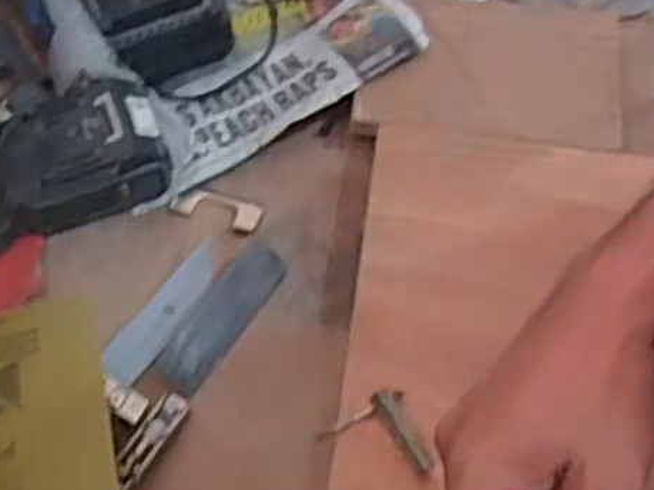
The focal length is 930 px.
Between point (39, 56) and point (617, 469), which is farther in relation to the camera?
point (39, 56)

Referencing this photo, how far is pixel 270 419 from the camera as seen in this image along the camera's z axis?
0.58 meters

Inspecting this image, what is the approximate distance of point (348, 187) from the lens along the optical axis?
0.65m

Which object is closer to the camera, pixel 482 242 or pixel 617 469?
pixel 617 469

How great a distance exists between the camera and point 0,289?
0.60 meters

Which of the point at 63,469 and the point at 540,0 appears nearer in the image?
the point at 63,469

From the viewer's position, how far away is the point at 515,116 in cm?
66.3

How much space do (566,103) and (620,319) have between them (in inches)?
11.89

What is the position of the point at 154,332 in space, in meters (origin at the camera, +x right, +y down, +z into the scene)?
(-0.115, 0.058, 0.604)

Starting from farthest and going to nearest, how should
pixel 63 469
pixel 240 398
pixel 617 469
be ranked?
pixel 240 398
pixel 63 469
pixel 617 469

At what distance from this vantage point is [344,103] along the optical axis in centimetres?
66.0

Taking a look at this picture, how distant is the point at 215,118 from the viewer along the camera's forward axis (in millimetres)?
671

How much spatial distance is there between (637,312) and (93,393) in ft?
0.95

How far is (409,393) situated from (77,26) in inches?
13.47

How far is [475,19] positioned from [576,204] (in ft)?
0.54

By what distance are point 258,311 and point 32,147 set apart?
186 millimetres

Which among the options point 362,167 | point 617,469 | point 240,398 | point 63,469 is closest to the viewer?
point 617,469

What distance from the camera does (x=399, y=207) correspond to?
2.029ft

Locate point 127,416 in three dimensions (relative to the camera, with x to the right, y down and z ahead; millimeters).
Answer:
(-123, 105, 559)

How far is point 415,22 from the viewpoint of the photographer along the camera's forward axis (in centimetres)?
67.5

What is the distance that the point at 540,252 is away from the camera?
60.0 cm

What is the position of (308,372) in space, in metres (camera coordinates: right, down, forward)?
(-0.015, 0.081, 0.602)

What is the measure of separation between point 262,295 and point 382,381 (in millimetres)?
101
